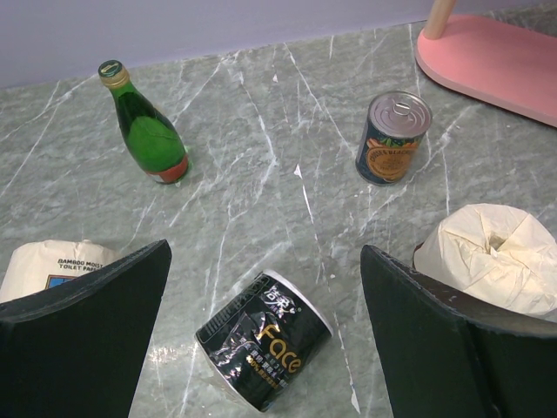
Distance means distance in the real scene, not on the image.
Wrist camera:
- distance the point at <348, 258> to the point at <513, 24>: 56.0 centimeters
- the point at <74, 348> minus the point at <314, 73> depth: -50.8 centimeters
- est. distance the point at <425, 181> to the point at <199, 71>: 42.3 centimeters
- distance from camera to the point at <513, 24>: 62.1 centimeters
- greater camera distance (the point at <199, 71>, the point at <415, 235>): The point at <199, 71>
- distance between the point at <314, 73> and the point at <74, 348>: 58.7 centimeters
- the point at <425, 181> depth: 48.2 centimeters
